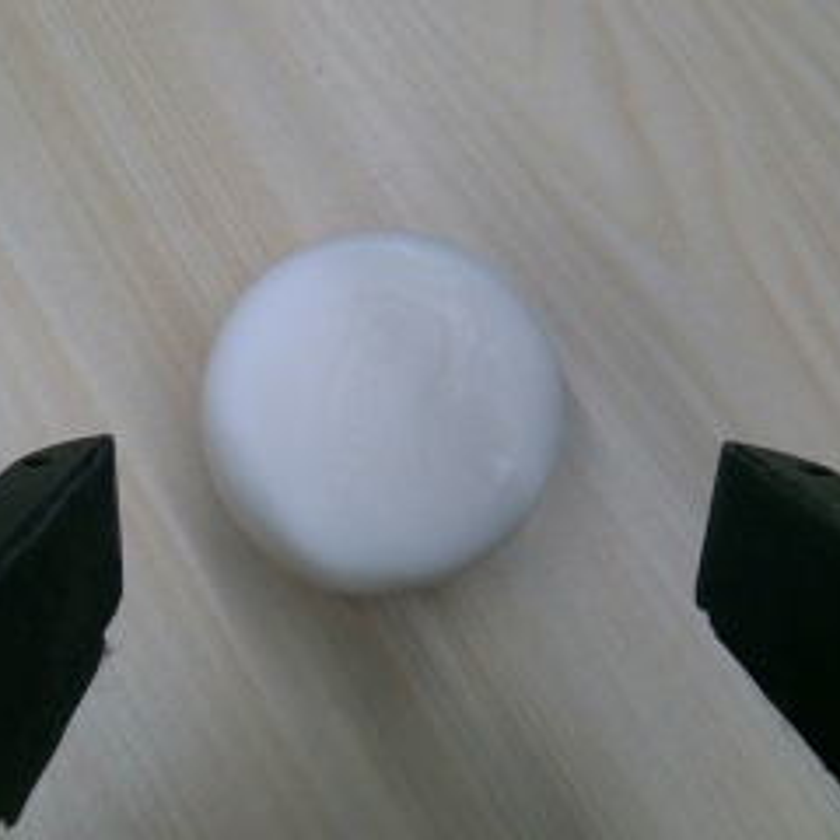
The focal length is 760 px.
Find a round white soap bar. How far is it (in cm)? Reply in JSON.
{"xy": [383, 383], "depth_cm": 12.9}
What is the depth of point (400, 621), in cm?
15.8
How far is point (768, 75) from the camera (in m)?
0.18
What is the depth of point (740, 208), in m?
0.18
